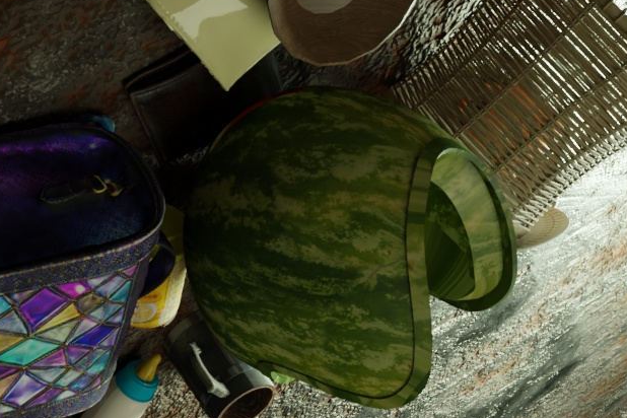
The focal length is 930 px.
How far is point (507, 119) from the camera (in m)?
0.972
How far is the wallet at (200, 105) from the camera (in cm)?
73.7
